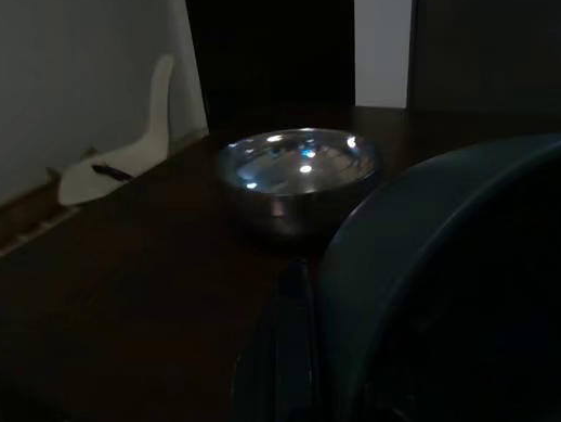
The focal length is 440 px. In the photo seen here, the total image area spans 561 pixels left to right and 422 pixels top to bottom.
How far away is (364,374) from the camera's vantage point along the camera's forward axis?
66mm

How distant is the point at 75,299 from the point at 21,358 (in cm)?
6.3

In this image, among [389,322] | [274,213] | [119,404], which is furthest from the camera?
[274,213]

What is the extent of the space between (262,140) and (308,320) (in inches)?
16.09

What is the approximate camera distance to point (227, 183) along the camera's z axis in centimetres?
38.6

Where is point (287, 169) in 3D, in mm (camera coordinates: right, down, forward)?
(7, -43, 454)

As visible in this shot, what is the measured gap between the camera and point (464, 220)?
6.6 centimetres

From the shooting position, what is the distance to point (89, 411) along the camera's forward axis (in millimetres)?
256

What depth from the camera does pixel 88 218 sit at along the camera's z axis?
49.4 cm

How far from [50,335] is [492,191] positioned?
1.102ft

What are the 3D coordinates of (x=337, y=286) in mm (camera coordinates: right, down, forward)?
(11, 14, 83)

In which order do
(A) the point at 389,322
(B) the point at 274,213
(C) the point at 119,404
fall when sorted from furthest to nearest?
1. (B) the point at 274,213
2. (C) the point at 119,404
3. (A) the point at 389,322

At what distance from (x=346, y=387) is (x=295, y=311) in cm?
1.7

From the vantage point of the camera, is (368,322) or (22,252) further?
(22,252)

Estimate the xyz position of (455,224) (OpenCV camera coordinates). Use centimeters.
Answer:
(2.6, 0.2, 6.6)

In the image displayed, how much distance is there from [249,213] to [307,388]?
304mm

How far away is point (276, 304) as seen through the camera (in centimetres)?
8.4

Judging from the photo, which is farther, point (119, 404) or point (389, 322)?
point (119, 404)

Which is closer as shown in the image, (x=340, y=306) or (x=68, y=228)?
(x=340, y=306)

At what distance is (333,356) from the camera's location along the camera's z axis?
0.244 feet

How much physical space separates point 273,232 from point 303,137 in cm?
14.1

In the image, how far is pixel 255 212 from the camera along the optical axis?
364 millimetres

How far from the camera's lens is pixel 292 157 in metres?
0.463
